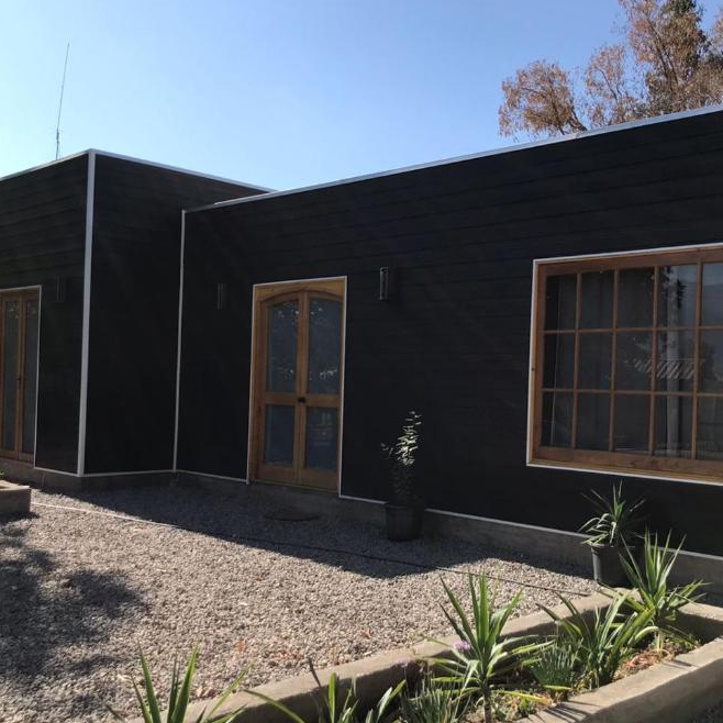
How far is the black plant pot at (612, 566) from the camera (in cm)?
526.2
